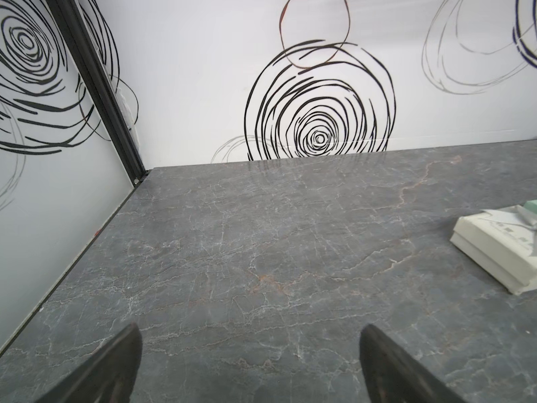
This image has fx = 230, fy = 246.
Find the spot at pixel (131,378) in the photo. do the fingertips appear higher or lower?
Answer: higher
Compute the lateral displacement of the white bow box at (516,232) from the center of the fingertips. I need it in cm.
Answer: right 26.1 cm
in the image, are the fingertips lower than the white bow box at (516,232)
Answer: yes
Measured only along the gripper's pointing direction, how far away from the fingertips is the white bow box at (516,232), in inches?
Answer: 4.8 in
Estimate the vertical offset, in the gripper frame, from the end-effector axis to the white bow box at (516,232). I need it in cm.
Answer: down 3.7 cm
